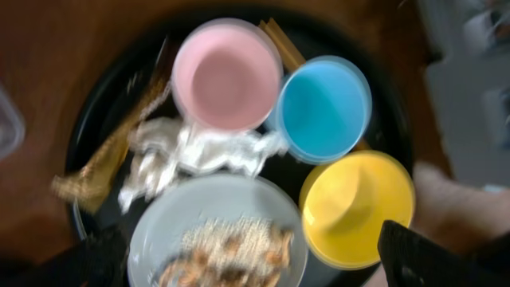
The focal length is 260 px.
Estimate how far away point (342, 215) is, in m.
0.305
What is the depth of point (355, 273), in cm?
31.2
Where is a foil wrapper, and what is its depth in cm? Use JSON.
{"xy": [179, 148], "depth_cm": 23.0}
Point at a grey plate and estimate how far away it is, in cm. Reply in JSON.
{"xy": [221, 196], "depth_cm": 27.5}
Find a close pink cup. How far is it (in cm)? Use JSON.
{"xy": [227, 64], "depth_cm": 24.7}
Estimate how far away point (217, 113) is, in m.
0.252
